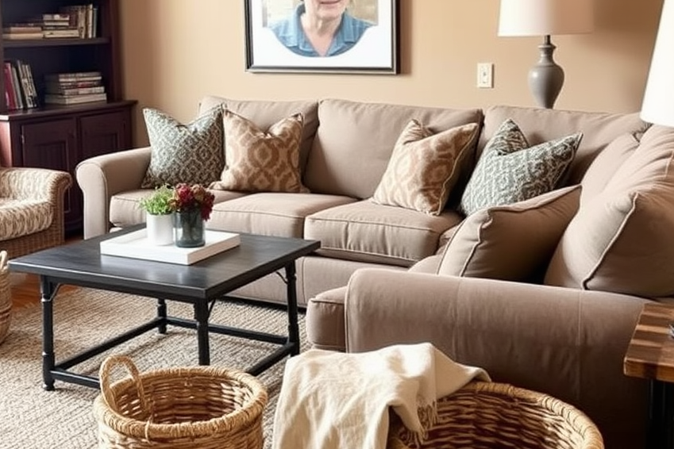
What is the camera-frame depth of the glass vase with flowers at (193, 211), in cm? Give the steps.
Opposite edges: (194, 184), (194, 248)
Physical size across the line of sight ~ 23.2 cm
Apparent size = 248 - 184 = 64 px
Focal length ~ 930 px
Distance from the camera = focal length * physical size / apparent size = 930 * 23.2 / 64 = 337.1 cm
